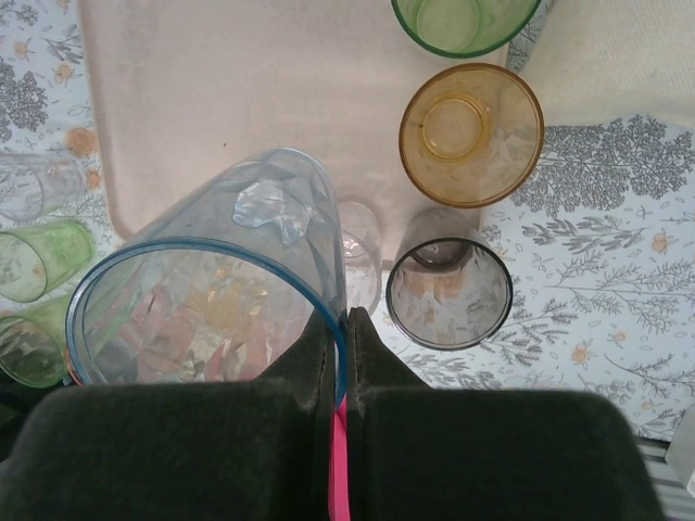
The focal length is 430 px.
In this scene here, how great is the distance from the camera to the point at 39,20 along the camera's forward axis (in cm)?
40.5

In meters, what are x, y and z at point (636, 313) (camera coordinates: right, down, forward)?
(0.280, 0.053, 0.413)

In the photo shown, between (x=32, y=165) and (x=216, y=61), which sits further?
(x=32, y=165)

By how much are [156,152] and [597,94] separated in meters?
0.387

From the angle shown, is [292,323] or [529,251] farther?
[529,251]

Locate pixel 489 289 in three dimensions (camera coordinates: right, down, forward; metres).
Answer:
(0.102, 0.022, 0.311)

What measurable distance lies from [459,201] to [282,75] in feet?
0.717

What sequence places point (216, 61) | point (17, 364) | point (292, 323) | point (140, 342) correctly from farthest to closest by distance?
point (17, 364)
point (216, 61)
point (292, 323)
point (140, 342)

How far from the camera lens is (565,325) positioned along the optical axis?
0.428 m

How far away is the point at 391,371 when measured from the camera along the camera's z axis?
0.087 m

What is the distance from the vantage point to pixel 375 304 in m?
0.450

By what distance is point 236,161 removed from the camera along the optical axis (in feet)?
1.372

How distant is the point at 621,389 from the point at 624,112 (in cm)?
29.6

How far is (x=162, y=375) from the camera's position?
15.0cm

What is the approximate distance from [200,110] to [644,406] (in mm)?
543

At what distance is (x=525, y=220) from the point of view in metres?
0.400

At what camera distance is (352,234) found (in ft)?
1.398

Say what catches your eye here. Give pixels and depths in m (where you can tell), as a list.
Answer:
- tray (240, 98): 0.398 m
- blue glass (207, 292)
